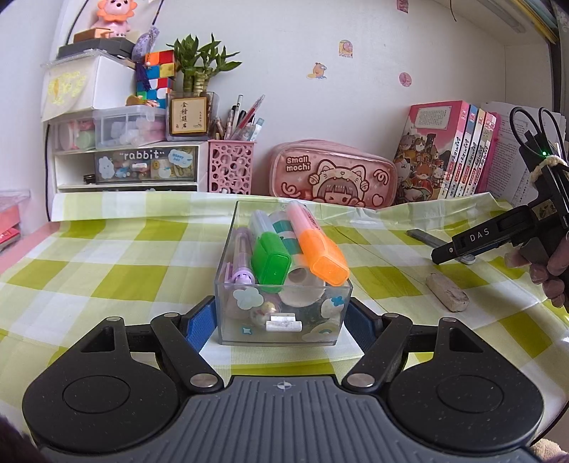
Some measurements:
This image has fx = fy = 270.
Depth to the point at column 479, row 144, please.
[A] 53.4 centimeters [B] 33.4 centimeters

B

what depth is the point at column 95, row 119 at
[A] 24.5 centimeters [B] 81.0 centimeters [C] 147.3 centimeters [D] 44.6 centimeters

A

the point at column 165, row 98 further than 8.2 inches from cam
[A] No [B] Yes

B

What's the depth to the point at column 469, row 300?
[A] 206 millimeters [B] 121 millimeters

A

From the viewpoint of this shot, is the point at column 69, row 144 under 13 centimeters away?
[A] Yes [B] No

B

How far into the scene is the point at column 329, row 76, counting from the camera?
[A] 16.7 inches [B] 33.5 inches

A

